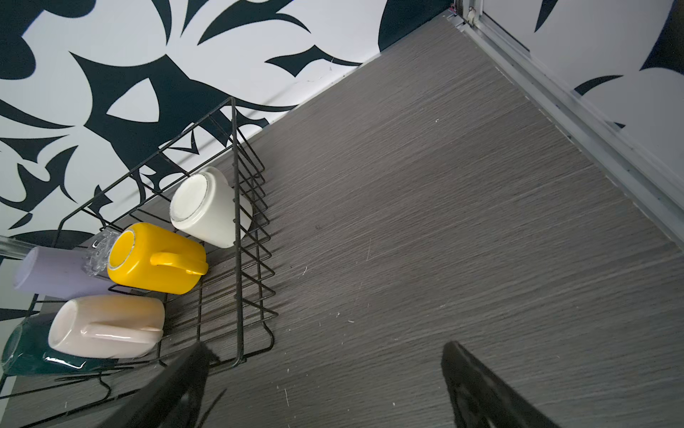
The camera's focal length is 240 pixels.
What forward distance along the gripper's pointing direction separates the fingertips from the yellow mug at pixel (157, 260)?
A: 18.8 cm B: 27.3 cm C: 13.0 cm D: 9.0 cm
-> A: 18.8 cm
How far should you strafe to line up with the cream mug at pixel (100, 326)?
A: 27.9 cm to the right B: 27.9 cm to the left
-> B: 27.9 cm to the left
Advance the TCP 30 cm along its approach direction: would it remain short of the cream mug at pixel (100, 326)?
A: No B: Yes
-> A: No
How far do the fingertips need to slide left or right to match up with the yellow mug at pixel (157, 260)?
A: 21.1 cm to the right B: 21.1 cm to the left
-> B: 21.1 cm to the left
